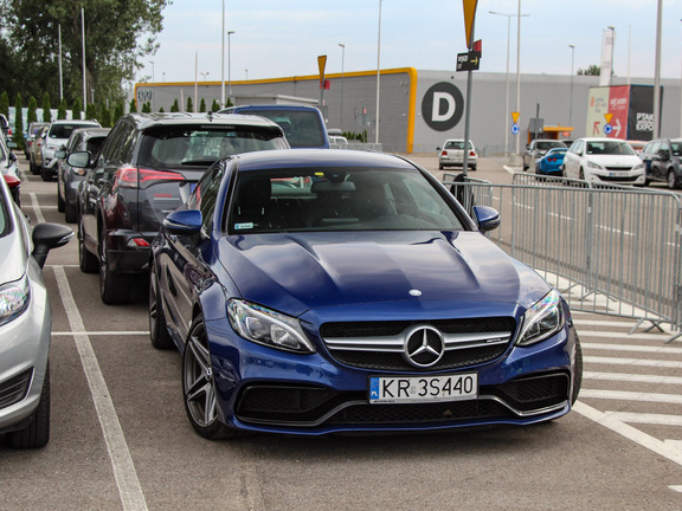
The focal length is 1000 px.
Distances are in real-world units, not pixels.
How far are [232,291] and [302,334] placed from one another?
20.6 inches

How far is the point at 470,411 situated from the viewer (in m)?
4.78

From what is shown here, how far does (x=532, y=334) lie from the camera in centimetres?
488

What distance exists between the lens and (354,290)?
15.7ft

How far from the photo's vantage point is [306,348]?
4.60 meters

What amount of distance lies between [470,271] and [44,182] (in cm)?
2617

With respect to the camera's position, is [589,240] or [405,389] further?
[589,240]

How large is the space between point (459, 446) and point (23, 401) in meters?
2.12

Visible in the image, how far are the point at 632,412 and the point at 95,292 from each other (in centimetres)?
606

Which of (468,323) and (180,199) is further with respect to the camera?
(180,199)

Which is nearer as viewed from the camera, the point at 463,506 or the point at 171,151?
the point at 463,506

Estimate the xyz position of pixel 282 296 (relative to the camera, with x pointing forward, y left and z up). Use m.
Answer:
(4.77, 0.28, -0.20)

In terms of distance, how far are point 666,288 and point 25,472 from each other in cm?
584

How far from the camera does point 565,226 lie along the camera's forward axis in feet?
33.4

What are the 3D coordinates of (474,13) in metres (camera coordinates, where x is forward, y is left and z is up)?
(12.58, -1.68, 3.06)

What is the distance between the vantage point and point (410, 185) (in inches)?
251

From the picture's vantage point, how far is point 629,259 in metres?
9.06

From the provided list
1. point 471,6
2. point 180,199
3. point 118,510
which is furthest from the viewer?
point 471,6

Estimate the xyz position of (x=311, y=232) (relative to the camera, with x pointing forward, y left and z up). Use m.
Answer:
(5.81, 0.17, 0.13)

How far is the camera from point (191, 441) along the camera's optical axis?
16.7ft

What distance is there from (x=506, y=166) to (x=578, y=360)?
52893 millimetres

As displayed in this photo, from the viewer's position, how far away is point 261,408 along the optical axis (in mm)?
4729

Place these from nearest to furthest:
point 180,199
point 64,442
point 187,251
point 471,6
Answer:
point 64,442 → point 187,251 → point 180,199 → point 471,6
